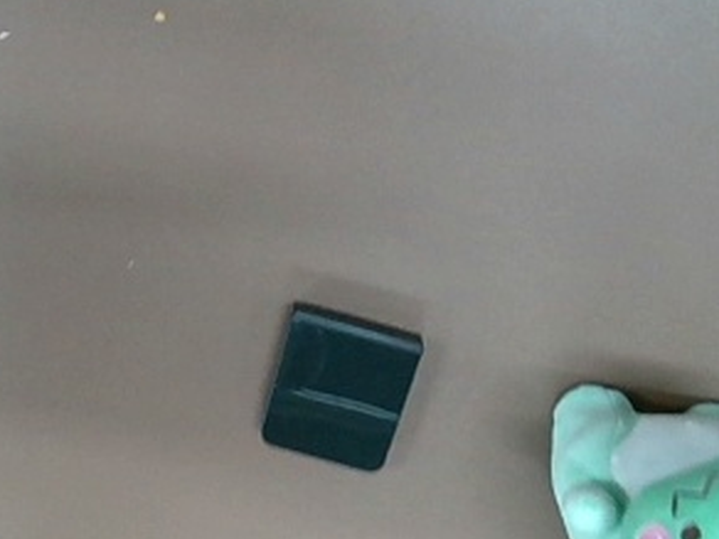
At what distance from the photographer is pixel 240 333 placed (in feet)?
1.73

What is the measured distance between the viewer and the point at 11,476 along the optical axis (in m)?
0.57

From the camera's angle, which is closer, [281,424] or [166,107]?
[166,107]

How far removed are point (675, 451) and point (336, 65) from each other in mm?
240

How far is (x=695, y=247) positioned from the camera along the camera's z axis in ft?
1.63

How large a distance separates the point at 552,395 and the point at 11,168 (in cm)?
31.7

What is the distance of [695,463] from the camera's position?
42.5cm

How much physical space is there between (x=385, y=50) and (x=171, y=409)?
0.772 ft

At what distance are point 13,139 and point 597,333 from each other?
324 mm

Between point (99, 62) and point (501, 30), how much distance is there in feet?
0.65

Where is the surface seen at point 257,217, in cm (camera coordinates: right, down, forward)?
(-5.5, -2.7, 50.2)

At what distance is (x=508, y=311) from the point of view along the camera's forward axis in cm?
51.4

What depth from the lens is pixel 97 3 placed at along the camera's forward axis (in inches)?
18.33

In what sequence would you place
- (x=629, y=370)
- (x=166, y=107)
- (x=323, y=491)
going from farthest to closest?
1. (x=323, y=491)
2. (x=629, y=370)
3. (x=166, y=107)

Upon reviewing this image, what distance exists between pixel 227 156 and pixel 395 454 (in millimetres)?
194

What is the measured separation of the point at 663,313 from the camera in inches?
20.10

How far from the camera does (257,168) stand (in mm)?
493

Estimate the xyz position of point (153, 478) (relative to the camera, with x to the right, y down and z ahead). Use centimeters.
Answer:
(-12.4, 12.6, 56.2)

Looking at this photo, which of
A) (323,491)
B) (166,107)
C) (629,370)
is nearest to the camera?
(166,107)

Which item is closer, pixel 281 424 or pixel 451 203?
pixel 451 203

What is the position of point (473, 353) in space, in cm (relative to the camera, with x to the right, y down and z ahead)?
(6.0, 4.5, 52.4)

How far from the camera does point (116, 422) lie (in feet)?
1.80
